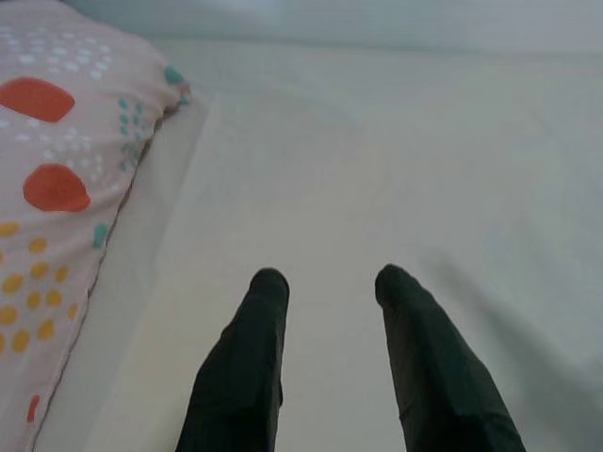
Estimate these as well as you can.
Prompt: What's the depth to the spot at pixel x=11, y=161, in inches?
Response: 12.3

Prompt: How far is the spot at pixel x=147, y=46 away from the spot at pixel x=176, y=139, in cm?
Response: 14.9

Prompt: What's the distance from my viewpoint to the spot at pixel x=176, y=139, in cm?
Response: 53.9

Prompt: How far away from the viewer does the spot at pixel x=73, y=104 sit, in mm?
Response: 385

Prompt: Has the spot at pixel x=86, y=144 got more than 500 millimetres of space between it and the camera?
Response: nope

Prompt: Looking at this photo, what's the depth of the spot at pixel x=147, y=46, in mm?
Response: 556

